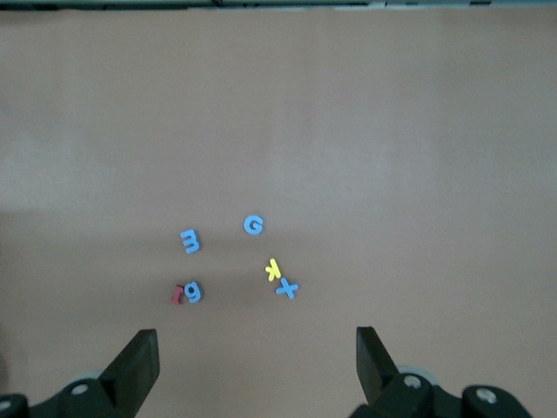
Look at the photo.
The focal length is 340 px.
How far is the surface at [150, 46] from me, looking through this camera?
Approximately 56.8 centimetres.
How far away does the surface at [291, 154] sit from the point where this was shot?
Looks like 56.6 centimetres.
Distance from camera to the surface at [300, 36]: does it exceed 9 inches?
yes
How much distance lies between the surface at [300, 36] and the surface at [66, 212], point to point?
Straight line: 50.0 centimetres.
